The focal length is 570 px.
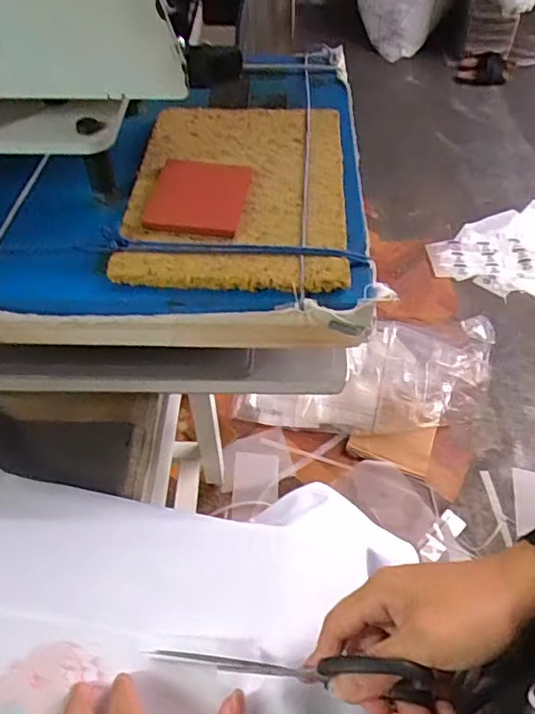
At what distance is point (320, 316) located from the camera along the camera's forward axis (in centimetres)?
42.7

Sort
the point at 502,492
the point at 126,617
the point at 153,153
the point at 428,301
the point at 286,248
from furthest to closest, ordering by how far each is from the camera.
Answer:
the point at 428,301 > the point at 502,492 > the point at 153,153 > the point at 286,248 > the point at 126,617

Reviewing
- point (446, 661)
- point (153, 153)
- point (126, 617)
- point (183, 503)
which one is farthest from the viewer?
point (183, 503)

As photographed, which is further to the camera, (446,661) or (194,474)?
(194,474)

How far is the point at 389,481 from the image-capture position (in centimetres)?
143.5

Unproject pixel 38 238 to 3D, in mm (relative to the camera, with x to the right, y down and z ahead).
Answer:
(-183, -95, 455)

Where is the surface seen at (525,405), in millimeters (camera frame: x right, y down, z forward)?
(742, 140, 1636)

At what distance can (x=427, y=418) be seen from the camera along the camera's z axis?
4.979 feet

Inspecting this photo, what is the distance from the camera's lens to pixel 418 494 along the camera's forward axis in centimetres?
142.9

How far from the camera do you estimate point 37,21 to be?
1.297ft

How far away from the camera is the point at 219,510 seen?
4.573ft

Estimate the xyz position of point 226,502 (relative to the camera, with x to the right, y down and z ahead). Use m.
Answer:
(-0.103, 0.360, 1.408)

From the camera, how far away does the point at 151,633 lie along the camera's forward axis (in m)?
0.390

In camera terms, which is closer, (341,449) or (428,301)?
(341,449)

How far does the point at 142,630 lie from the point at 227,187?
1.150 feet

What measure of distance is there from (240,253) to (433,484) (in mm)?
1229

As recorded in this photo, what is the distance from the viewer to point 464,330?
1706 mm

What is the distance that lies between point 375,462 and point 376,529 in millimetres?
964

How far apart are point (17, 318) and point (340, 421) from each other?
1188mm

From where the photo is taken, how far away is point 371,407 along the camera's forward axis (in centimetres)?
156.3

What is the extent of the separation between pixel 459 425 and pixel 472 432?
42 mm

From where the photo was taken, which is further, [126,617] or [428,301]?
[428,301]

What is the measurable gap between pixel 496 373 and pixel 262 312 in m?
1.467
